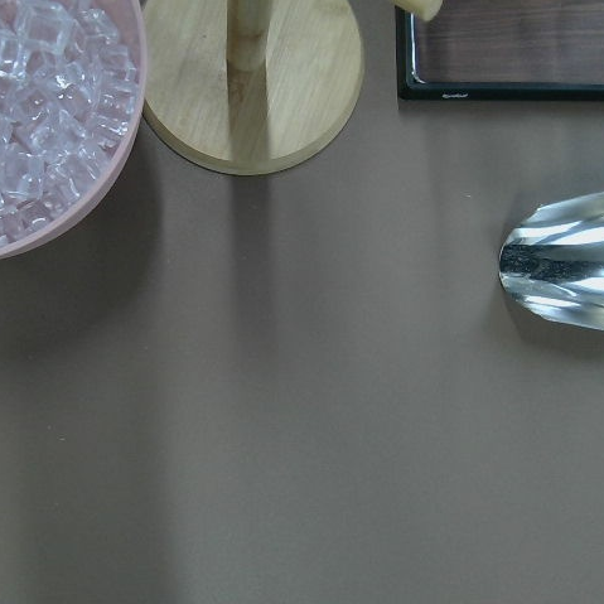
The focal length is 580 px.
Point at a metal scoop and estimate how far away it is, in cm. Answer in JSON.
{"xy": [571, 265], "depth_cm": 36.1}
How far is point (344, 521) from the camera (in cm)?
36.2
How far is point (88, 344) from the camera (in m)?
0.37
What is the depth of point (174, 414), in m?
0.36
